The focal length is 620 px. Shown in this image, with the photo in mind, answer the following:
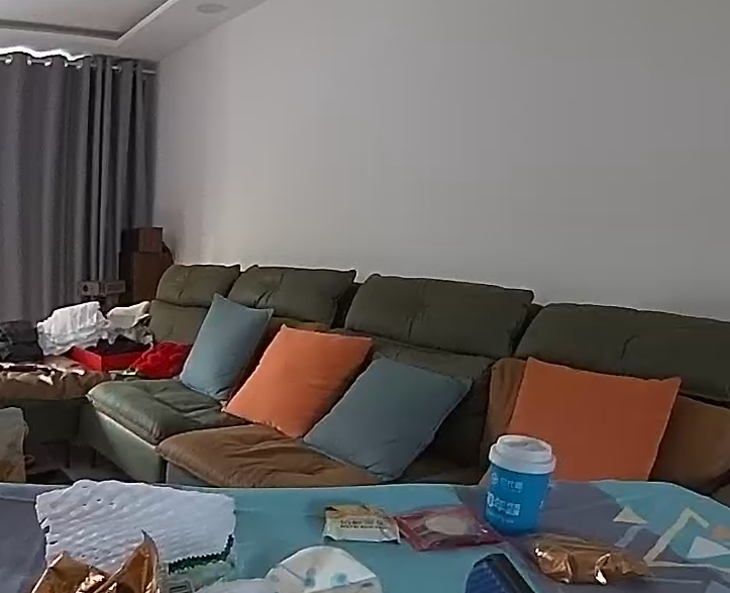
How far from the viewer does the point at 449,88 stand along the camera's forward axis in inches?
96.11

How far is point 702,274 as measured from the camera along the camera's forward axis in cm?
173.2

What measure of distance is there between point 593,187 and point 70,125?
11.058 ft

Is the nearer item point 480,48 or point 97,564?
point 97,564

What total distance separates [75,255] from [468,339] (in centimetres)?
292.0

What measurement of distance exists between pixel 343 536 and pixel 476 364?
5.167ft

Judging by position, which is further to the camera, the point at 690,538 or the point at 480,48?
the point at 480,48

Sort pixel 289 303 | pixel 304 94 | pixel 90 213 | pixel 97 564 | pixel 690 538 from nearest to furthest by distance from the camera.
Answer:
pixel 97 564
pixel 690 538
pixel 289 303
pixel 304 94
pixel 90 213

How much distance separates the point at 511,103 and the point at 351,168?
866 millimetres

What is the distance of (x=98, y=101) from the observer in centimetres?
393.5

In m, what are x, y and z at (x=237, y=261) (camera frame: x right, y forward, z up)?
(-0.706, 3.435, 0.202)

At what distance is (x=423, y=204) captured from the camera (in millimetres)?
2525

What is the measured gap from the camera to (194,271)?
326.0 cm

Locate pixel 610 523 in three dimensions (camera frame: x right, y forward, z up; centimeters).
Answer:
(25.5, 55.6, -20.9)

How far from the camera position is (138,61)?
4126 mm

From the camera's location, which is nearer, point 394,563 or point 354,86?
point 394,563

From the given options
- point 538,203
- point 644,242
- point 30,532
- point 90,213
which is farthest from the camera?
point 90,213

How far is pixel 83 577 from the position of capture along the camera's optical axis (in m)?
0.294

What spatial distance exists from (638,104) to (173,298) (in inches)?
98.55

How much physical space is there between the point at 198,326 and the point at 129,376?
18.51 inches

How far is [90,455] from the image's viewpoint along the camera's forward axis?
2349mm

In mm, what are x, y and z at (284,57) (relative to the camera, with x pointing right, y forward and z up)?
(-376, 3202, 1312)

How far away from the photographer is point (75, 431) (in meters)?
2.378
